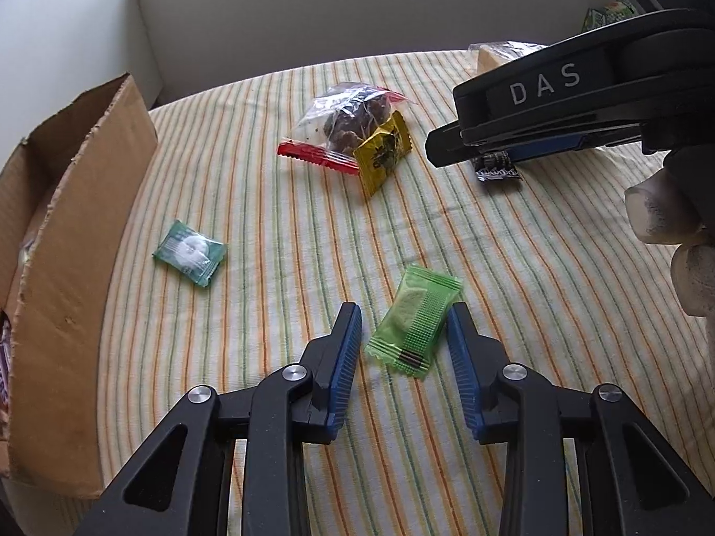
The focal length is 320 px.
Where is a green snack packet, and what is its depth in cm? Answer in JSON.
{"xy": [403, 340], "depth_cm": 11.7}
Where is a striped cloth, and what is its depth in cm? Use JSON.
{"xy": [577, 300], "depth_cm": 13.2}
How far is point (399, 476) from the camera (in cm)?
8.8
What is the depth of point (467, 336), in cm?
9.6
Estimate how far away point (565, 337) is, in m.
0.12
